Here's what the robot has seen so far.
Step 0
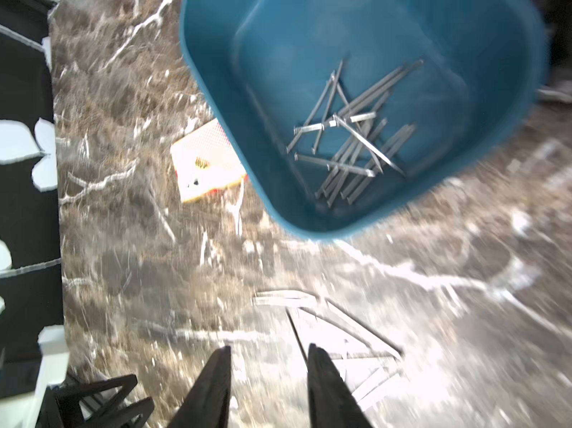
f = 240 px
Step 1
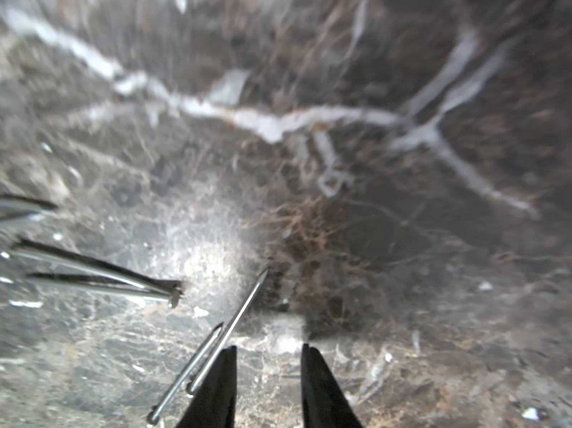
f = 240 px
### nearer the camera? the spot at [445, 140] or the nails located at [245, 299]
the spot at [445, 140]

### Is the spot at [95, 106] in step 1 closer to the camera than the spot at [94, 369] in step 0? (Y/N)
Y

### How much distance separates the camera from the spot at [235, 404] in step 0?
12 inches

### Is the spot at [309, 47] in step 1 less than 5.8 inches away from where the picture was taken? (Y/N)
Y

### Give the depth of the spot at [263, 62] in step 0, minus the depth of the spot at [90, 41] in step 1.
7 inches

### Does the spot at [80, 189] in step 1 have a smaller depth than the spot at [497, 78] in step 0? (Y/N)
Y

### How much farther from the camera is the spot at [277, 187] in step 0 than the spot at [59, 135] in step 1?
5 inches

